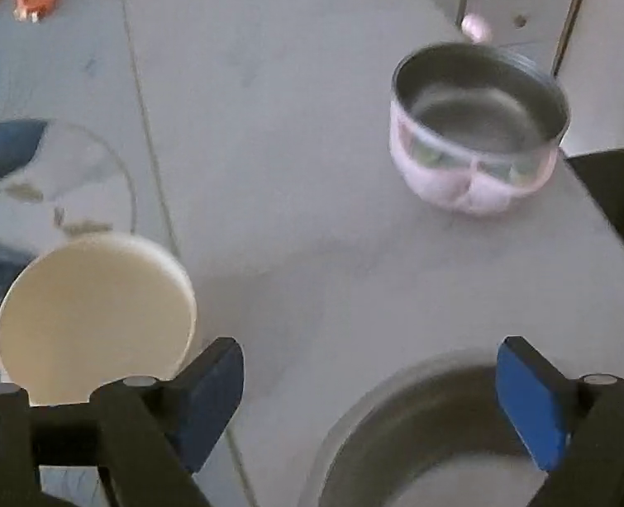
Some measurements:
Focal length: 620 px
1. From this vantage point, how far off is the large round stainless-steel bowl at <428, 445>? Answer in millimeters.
311 millimeters
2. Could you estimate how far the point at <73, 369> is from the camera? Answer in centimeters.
34.3 centimeters
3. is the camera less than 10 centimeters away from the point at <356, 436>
Nope
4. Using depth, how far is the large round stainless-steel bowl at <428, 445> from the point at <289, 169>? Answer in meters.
0.229 meters
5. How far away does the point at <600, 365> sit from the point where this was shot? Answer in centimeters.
35.3 centimeters
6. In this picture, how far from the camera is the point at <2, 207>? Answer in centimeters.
42.5 centimeters
